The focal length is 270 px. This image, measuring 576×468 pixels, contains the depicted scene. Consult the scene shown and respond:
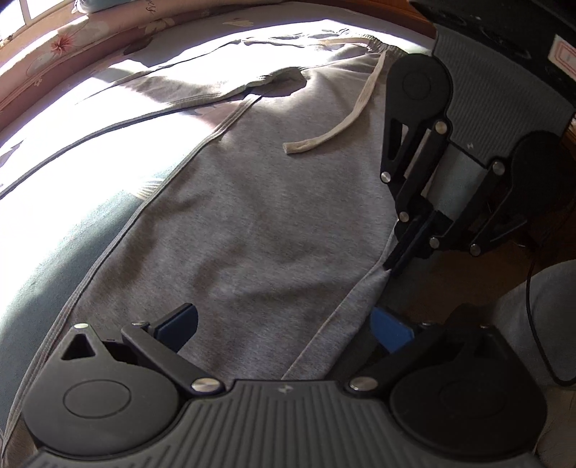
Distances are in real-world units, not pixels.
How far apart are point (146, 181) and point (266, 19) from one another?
80.6 centimetres

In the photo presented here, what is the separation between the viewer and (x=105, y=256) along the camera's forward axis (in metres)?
0.21

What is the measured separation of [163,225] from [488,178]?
0.26m

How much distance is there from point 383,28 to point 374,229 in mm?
906

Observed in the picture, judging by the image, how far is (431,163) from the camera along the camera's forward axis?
146 mm

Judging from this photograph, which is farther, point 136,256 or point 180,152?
point 180,152

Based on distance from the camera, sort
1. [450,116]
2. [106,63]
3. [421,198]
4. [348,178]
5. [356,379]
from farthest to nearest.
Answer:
1. [106,63]
2. [348,178]
3. [421,198]
4. [450,116]
5. [356,379]

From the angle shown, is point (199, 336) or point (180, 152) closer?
point (199, 336)

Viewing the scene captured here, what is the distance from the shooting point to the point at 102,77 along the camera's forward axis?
1.581 ft

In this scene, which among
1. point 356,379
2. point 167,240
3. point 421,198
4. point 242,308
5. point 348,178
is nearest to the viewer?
point 356,379

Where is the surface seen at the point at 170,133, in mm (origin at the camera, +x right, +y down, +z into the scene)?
(-157, -149, 316)

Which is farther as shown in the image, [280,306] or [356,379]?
[280,306]

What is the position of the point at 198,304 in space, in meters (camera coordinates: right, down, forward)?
(-0.069, 0.047, 0.197)

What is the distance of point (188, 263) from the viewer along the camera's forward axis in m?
0.21

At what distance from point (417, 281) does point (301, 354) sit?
11.3 centimetres

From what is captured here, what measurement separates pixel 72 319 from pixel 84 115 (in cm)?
42.2

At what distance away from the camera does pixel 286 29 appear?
1.933 ft

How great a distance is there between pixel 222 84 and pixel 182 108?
0.274 feet

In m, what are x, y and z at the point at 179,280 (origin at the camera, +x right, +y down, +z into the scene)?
(-0.088, 0.030, 0.207)

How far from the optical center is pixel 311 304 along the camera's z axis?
0.20 metres

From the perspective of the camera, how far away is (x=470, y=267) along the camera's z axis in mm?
210

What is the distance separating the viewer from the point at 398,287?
0.661 feet

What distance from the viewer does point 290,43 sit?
48.6cm
